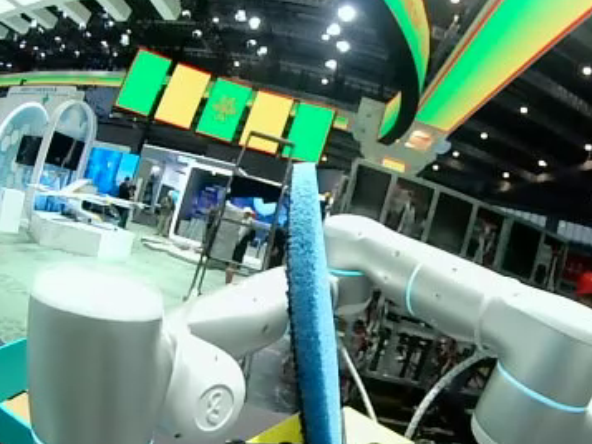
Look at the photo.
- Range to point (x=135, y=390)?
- About 0.18m from the camera.
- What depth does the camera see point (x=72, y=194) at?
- Its depth is about 4.78m.
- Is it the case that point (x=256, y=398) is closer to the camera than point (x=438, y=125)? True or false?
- True.
